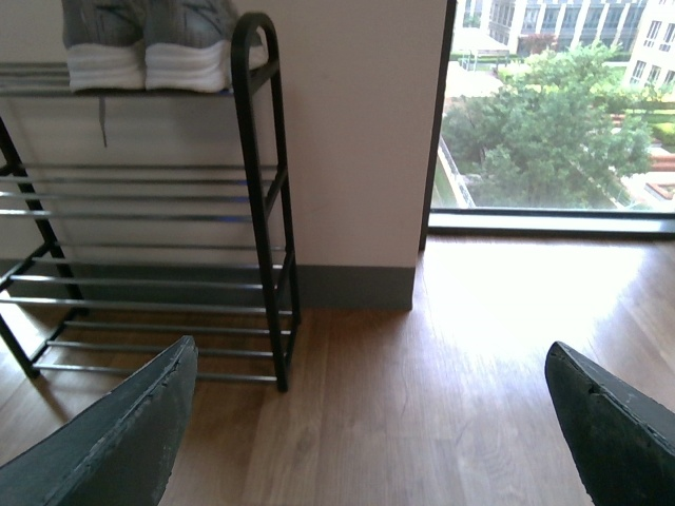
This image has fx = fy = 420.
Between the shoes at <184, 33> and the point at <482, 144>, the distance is 910 mm.
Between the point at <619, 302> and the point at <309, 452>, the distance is 779 mm.
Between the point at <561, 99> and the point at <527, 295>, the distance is 526 mm.
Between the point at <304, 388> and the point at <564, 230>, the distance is 865 mm.
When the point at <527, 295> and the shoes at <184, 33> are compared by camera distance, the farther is the point at <527, 295>.
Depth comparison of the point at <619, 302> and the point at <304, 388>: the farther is the point at <619, 302>.
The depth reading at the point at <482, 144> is 1149 mm.
